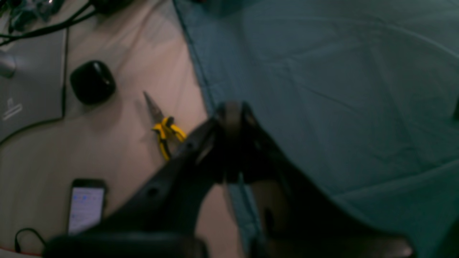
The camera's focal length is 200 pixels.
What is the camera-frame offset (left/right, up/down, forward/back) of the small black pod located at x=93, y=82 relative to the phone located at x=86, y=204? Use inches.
right 0.7, then up 9.4, then back 0.2
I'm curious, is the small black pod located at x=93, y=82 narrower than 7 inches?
Yes.
